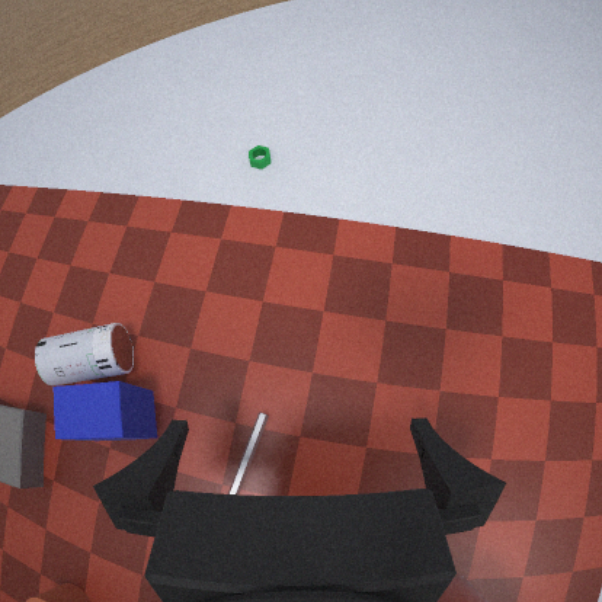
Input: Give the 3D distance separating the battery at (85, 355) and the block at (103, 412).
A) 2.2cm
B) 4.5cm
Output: B
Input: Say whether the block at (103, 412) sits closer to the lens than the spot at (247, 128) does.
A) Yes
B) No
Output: A
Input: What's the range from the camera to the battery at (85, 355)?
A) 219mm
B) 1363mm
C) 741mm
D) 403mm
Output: A
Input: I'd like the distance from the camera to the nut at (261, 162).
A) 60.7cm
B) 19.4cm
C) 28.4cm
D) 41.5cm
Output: C
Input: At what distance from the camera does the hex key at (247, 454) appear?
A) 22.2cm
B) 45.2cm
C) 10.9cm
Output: A
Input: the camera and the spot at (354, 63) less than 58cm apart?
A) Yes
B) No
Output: A
